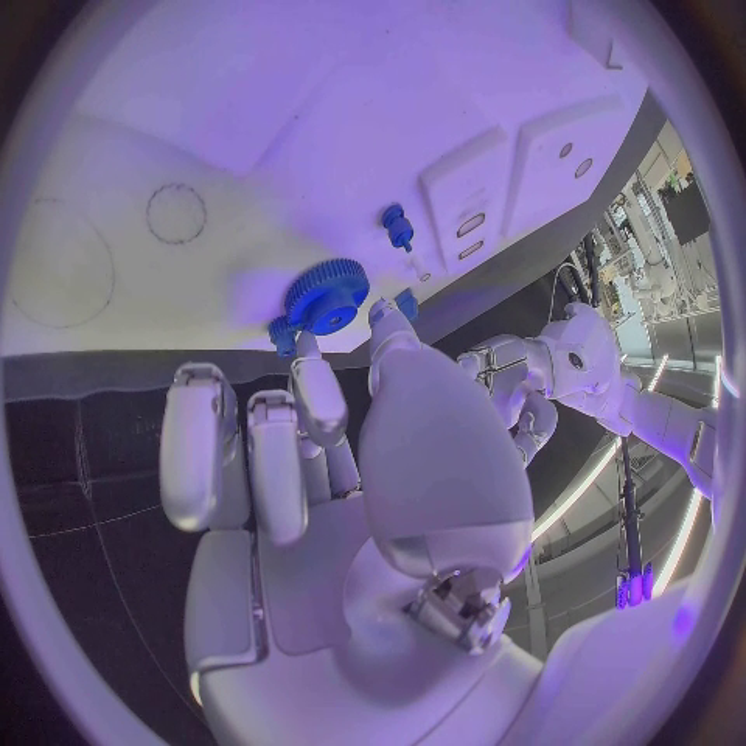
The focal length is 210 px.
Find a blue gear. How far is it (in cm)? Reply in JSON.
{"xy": [327, 296], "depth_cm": 12.6}
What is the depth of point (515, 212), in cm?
12.6
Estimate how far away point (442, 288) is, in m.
0.242
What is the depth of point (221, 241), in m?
0.070
